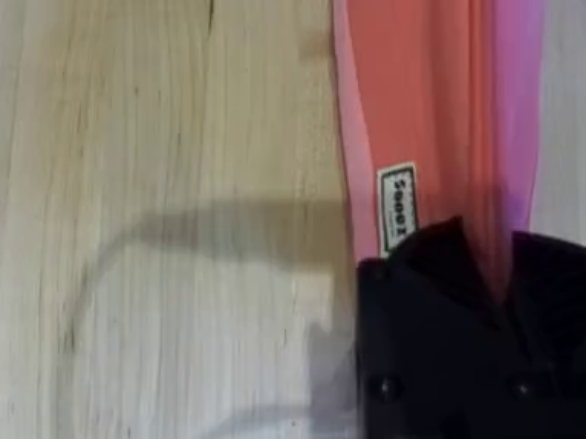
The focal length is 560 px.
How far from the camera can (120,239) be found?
0.898ft

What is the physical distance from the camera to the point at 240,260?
268 mm

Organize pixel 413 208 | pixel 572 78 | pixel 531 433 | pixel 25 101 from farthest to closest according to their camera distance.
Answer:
pixel 25 101 > pixel 572 78 > pixel 413 208 > pixel 531 433

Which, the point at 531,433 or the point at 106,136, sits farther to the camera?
the point at 106,136

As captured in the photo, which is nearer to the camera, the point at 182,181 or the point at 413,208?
the point at 413,208

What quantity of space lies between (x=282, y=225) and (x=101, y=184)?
89 mm

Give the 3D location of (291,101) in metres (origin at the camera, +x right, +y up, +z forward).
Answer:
(0.000, 0.058, 0.275)

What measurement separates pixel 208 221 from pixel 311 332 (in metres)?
0.07

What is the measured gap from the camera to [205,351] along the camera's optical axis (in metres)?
0.26

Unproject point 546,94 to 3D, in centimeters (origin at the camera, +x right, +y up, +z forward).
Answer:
(12.6, 6.2, 26.5)

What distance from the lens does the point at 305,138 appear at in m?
0.27

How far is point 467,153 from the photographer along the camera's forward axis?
0.611ft

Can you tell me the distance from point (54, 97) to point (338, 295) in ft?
0.56

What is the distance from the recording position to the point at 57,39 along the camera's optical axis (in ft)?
0.95

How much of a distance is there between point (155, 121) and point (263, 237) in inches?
3.09

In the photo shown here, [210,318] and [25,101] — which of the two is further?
[25,101]

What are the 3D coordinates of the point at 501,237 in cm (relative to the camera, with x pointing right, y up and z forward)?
(6.8, -0.6, 17.6)

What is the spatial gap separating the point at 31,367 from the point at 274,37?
19.4cm

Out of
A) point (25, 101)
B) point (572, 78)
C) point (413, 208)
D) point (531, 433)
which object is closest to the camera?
point (531, 433)

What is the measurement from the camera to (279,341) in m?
0.26

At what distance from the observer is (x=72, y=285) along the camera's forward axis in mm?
273

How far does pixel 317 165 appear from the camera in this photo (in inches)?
10.62

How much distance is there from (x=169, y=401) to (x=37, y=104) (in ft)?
0.51
